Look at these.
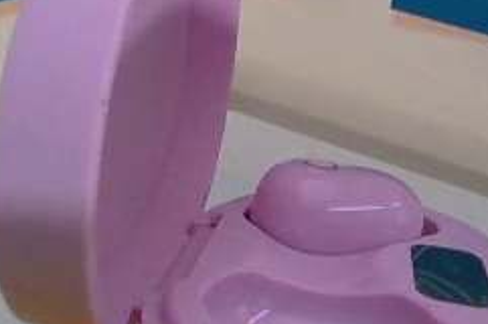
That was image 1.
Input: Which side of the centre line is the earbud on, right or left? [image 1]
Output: right
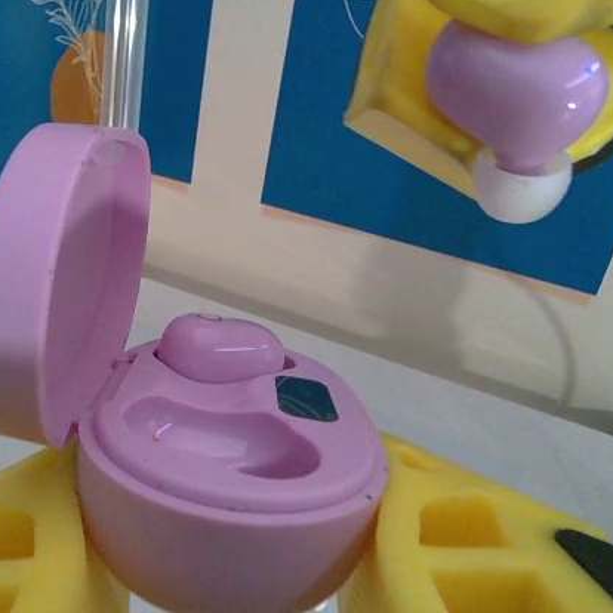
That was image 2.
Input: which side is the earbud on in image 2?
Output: left
